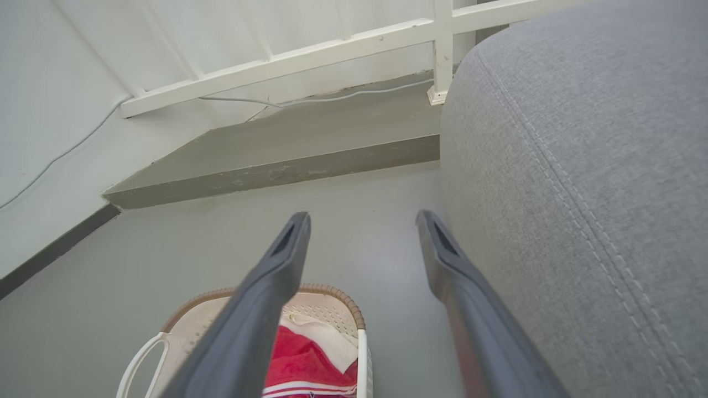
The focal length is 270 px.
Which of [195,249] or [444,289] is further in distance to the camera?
[195,249]

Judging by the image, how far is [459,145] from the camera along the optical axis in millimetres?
276

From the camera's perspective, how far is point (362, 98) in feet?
2.507

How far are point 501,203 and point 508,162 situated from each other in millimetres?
30

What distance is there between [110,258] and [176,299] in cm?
30.9

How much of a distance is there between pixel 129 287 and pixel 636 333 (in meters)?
0.818

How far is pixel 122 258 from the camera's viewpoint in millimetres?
672

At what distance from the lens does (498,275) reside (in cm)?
19.0

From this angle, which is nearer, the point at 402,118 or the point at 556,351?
the point at 556,351

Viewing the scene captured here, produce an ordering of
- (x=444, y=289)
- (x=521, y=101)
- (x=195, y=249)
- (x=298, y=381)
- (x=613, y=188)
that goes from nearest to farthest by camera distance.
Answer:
(x=444, y=289) < (x=613, y=188) < (x=521, y=101) < (x=298, y=381) < (x=195, y=249)

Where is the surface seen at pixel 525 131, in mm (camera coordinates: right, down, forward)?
(121, -47, 187)

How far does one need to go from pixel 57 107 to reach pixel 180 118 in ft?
0.906

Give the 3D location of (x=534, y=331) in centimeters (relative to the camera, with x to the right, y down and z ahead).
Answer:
(10.0, 7.4, 14.5)

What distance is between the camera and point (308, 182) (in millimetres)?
690

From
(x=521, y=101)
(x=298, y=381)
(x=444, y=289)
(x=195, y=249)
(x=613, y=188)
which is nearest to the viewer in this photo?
(x=444, y=289)

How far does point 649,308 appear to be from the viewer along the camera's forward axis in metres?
0.099

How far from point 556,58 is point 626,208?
14.4 centimetres

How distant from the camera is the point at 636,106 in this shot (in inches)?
5.65

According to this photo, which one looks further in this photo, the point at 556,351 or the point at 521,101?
the point at 521,101

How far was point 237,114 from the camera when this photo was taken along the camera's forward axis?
0.878m

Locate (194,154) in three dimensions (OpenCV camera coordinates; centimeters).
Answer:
(-47.1, -13.2, 79.5)

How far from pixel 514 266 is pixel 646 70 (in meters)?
0.147

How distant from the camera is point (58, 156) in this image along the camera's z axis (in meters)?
0.668
